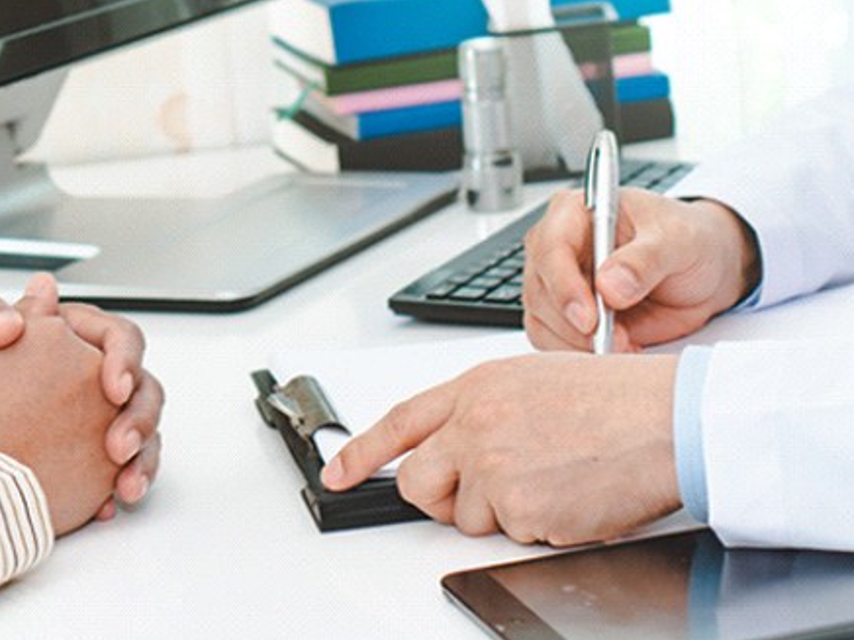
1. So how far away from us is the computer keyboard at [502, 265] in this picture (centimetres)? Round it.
169 centimetres.
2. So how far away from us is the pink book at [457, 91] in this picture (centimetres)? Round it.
203 centimetres.
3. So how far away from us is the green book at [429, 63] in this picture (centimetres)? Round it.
202 centimetres.
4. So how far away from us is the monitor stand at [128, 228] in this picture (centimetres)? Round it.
187 centimetres.
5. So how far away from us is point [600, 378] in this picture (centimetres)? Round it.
134 centimetres.
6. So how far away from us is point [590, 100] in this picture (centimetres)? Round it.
196 centimetres.
